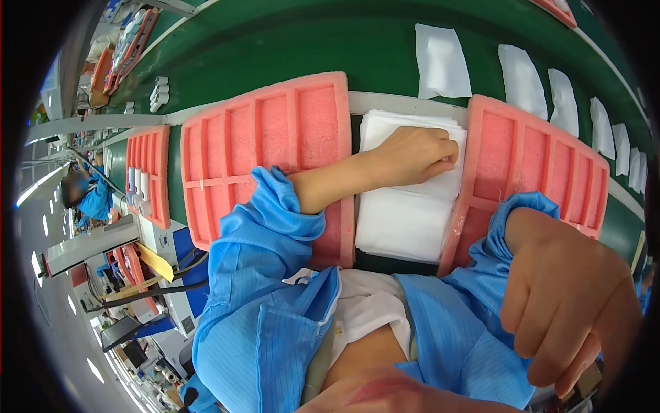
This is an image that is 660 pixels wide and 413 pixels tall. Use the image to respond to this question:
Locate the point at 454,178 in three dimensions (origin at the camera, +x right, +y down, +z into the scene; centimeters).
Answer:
(17.5, -4.4, 29.0)

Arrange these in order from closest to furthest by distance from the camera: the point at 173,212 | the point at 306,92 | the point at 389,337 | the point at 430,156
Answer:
the point at 389,337 < the point at 430,156 < the point at 306,92 < the point at 173,212

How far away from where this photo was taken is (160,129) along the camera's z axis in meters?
0.421

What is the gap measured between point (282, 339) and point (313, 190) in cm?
18.8

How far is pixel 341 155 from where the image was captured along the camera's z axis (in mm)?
310

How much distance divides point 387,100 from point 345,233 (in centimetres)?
22.8

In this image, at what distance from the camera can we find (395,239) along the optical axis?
1.094 feet

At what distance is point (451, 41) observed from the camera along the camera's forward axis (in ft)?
0.739

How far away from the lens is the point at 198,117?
0.383 m

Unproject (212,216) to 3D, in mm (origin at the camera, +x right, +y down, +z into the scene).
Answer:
(-300, 22, 426)

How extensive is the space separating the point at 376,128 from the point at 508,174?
0.764 feet

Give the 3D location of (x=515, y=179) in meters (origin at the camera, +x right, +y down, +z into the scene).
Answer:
(0.276, -0.044, 0.245)

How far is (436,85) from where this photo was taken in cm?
26.5

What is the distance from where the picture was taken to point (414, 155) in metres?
0.231

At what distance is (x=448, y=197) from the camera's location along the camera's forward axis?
0.298 m

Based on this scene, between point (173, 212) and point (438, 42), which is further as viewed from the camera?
point (173, 212)

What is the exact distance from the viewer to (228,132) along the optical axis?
36.4cm

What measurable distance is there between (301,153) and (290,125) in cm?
5.1

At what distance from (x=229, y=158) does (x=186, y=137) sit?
0.586 feet

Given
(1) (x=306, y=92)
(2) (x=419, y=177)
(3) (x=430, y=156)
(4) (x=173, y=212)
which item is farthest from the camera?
(4) (x=173, y=212)

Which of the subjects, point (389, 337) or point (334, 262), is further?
point (334, 262)

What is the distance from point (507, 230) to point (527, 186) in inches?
5.57
